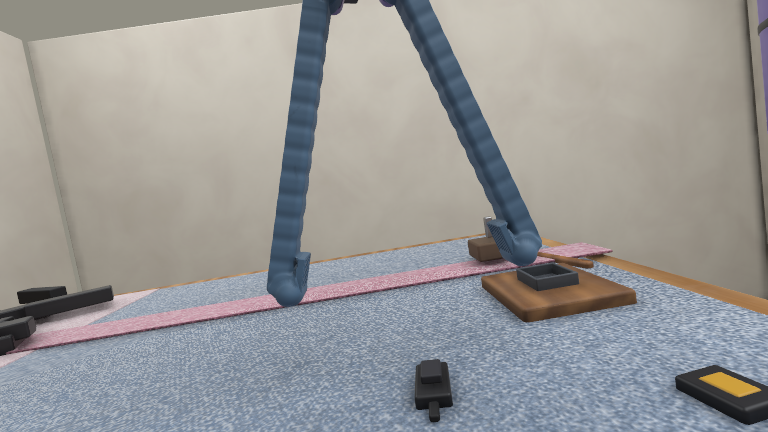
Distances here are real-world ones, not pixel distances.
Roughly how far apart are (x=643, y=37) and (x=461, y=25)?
0.898m

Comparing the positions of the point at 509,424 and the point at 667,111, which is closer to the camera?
the point at 509,424

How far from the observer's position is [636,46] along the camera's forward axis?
6.331 feet

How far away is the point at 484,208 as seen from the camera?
1949 mm

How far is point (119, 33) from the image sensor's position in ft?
5.935

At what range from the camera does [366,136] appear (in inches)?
74.66

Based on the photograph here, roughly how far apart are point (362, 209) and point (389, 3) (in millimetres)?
1570

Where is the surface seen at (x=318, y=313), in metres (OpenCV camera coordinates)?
(-0.102, 0.152, 0.617)

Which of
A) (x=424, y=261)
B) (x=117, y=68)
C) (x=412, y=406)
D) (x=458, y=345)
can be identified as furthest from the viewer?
(x=117, y=68)

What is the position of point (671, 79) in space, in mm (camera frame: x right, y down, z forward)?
(1417, -673, 1950)

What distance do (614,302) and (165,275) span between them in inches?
77.06

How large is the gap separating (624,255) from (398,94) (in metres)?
1.392

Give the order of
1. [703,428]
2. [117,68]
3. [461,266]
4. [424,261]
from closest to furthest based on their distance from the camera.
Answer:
1. [703,428]
2. [461,266]
3. [424,261]
4. [117,68]

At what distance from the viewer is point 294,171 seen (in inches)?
13.56

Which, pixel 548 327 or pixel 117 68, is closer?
pixel 548 327

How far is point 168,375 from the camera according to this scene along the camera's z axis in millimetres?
467

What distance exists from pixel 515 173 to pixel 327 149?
925 millimetres

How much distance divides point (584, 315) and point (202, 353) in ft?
1.567

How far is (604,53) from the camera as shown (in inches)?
75.76

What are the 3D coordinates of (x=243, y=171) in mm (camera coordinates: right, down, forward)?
(-668, -211, 1880)

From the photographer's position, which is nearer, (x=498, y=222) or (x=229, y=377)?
(x=498, y=222)

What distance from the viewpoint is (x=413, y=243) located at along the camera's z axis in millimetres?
1944

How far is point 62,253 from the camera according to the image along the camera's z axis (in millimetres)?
1802
